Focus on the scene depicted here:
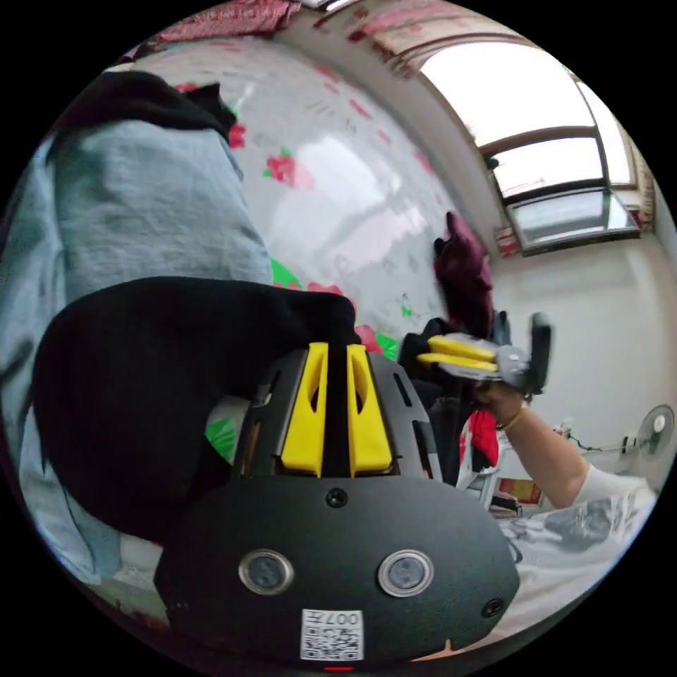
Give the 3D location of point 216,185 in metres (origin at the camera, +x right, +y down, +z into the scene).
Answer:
(-0.091, -0.116, 0.099)

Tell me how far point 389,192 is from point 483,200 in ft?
5.011

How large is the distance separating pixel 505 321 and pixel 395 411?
943 millimetres

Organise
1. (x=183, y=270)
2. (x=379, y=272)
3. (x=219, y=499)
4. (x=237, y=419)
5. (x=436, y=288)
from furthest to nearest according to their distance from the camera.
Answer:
(x=436, y=288) → (x=379, y=272) → (x=237, y=419) → (x=183, y=270) → (x=219, y=499)

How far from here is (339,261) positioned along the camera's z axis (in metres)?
0.266

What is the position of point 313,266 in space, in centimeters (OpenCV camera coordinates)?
(-3.6, -9.6, 23.4)

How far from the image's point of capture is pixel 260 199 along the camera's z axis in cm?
19.2

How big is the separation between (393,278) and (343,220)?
0.456 ft

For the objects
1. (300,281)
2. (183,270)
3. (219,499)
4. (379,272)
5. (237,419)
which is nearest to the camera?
(219,499)

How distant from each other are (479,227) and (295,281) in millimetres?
2032

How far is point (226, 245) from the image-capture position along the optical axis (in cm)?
12.2

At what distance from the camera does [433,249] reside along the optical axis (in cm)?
53.7

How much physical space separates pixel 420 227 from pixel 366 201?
0.849 feet

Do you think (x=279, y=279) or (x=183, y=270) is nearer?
(x=183, y=270)

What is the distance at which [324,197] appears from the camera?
26.5 centimetres

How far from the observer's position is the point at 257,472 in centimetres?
5.5

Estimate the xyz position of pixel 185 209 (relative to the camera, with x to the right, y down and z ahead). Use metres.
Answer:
(-0.102, -0.088, 0.087)

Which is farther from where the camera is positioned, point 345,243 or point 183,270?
point 345,243

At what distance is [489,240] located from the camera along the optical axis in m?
1.445

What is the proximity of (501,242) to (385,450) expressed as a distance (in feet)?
7.232

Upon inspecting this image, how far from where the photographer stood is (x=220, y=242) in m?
0.117

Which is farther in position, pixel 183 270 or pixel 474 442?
pixel 474 442

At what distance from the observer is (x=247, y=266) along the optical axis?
141 millimetres
